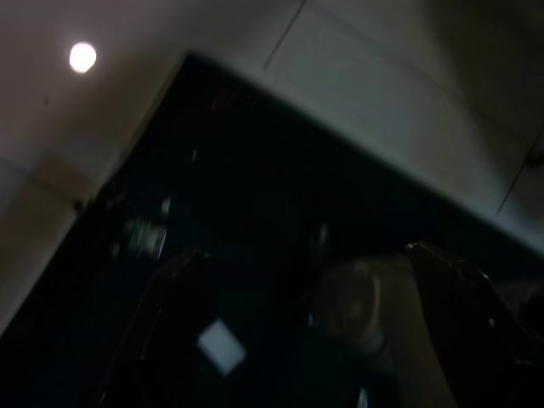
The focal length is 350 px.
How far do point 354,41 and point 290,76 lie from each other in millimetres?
155

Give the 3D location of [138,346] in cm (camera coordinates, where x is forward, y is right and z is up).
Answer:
(7.2, -2.9, -3.0)

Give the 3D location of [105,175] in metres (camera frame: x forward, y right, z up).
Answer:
(0.555, -0.272, 0.046)

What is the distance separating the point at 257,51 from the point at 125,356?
628mm

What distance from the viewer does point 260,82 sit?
0.621 m

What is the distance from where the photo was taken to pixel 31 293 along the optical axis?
0.524 m

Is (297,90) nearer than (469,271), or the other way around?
(469,271)

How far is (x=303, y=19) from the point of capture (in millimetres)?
642

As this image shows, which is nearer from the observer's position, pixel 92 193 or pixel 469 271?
pixel 469 271

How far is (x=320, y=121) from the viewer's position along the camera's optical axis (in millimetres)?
649

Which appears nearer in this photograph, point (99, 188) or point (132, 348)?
point (132, 348)

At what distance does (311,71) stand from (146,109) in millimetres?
302

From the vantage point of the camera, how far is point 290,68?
633mm

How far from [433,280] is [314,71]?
60.8 centimetres

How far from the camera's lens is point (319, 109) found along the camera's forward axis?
64.8 cm

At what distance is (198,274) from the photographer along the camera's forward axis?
9.7cm

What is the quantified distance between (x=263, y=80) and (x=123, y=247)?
0.374 m

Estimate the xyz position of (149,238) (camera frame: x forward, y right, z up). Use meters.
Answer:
(0.561, -0.204, -0.056)

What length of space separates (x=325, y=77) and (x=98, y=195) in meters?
0.449

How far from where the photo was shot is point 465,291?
8.3 centimetres

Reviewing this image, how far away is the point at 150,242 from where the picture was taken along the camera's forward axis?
561 millimetres
